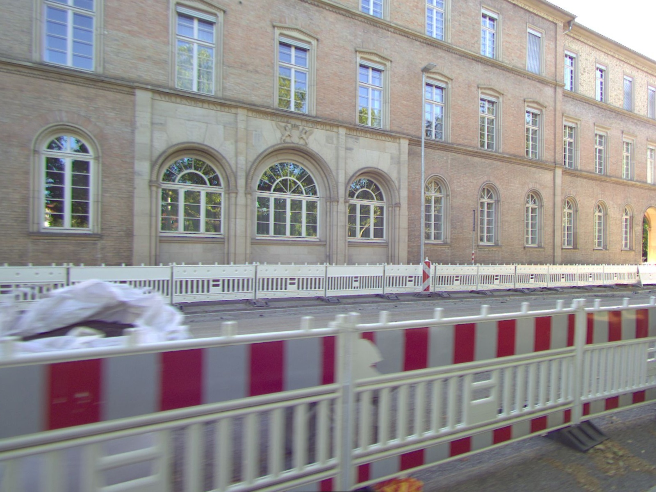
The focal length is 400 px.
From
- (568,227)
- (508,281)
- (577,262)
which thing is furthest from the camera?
(568,227)

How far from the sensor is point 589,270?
1893 cm

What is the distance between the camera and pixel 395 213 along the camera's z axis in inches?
631

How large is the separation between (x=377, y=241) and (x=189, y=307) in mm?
8256

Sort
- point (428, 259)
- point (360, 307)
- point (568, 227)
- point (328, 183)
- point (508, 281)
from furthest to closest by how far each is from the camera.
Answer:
point (568, 227), point (508, 281), point (328, 183), point (428, 259), point (360, 307)

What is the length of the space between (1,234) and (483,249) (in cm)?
1730

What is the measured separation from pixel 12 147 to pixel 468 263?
47.2 ft

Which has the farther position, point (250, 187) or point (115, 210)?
point (250, 187)

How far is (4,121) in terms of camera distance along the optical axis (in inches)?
414

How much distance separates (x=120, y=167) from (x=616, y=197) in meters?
26.9

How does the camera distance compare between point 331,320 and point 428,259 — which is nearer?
point 331,320

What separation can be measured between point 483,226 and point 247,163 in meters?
11.6

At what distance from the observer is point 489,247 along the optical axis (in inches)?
733

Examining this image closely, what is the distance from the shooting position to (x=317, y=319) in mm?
9104

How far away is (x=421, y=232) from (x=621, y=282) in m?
11.0

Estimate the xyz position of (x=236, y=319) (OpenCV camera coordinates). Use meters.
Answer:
(-2.07, 1.60, 9.24)

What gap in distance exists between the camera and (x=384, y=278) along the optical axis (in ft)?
43.7

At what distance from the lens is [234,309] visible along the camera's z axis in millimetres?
10286

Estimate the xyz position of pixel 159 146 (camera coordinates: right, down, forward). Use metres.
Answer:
(-4.94, -2.79, 12.11)

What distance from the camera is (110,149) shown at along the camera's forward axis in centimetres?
1157

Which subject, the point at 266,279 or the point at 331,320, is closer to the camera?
the point at 331,320

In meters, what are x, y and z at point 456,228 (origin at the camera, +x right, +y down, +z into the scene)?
(5.70, -0.74, 17.70)

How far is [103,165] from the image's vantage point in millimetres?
11499
